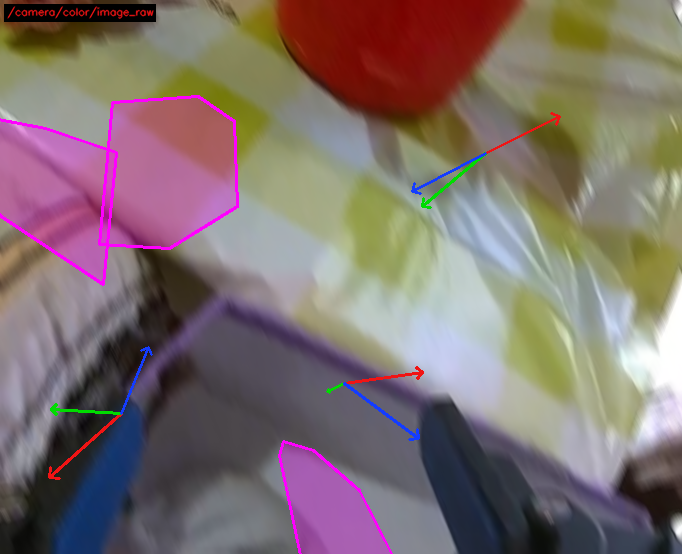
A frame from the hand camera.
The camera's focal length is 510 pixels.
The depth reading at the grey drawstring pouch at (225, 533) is 22.7cm.
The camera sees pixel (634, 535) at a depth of 6.9cm.
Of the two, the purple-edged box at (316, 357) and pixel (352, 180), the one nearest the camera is the purple-edged box at (316, 357).
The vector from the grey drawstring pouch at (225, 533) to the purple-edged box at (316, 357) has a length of 10.8cm.
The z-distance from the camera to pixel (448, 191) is 30.2cm.
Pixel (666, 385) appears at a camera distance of 111.4cm.
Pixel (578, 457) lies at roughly 26.2cm from the camera.
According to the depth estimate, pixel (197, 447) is 24.5cm from the camera.
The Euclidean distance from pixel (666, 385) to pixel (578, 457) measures 112.8cm.
